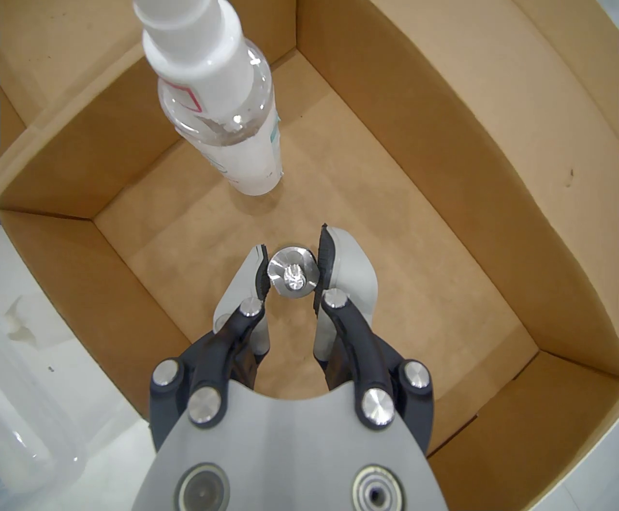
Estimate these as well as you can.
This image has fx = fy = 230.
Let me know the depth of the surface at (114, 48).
Relative to the camera, the surface at (114, 48) sits at a depth of 17 cm.

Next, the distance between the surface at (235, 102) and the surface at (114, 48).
The distance separating the surface at (235, 102) and the surface at (114, 48) is roughly 19 cm.

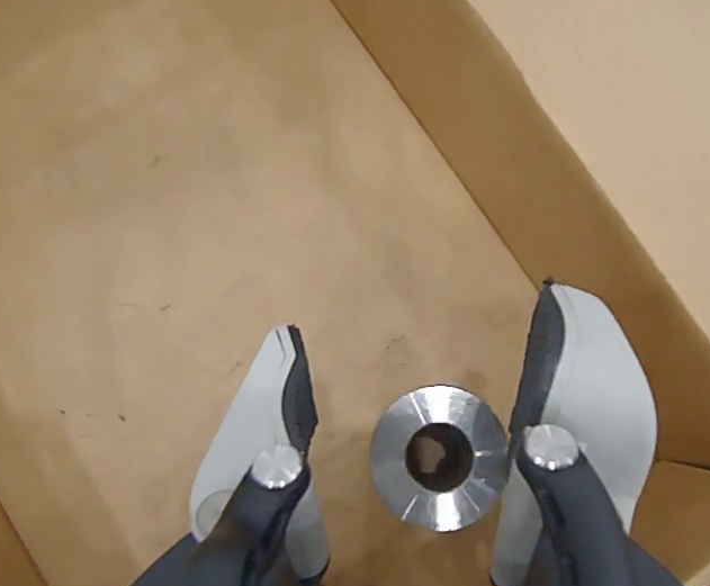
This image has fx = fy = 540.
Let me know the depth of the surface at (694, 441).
Relative to the camera, the surface at (694, 441) sits at a depth of 15 cm.

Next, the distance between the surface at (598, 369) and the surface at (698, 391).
The distance separating the surface at (598, 369) and the surface at (698, 391) is roughly 7 cm.

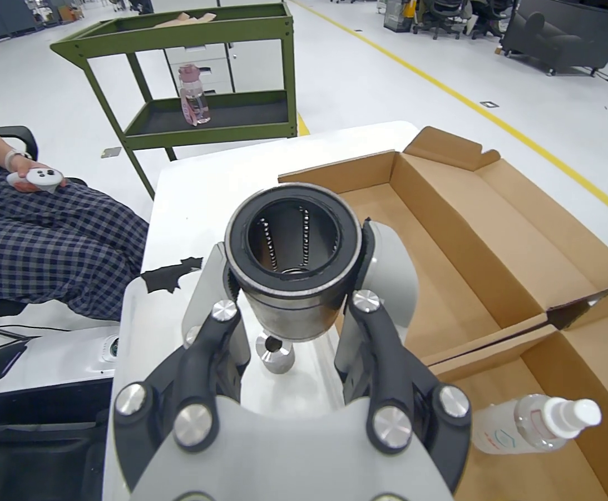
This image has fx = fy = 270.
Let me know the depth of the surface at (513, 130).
Relative to the camera, the surface at (513, 130) sits at a depth of 169 cm.

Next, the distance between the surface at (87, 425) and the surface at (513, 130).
The distance separating the surface at (87, 425) and the surface at (513, 130) is roughly 251 cm.

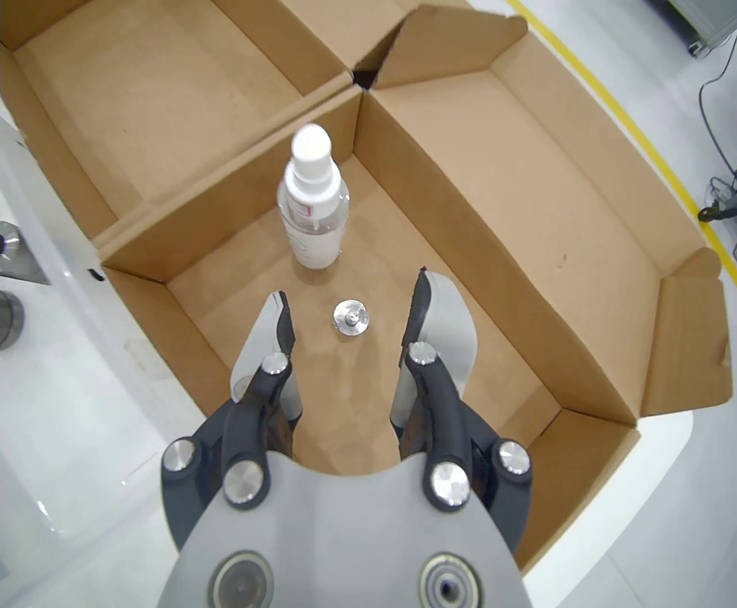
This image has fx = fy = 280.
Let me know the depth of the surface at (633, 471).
Relative to the camera, the surface at (633, 471) sits at a depth of 25 cm.

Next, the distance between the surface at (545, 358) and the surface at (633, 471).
The distance separating the surface at (545, 358) and the surface at (633, 471) is roughly 17 cm.

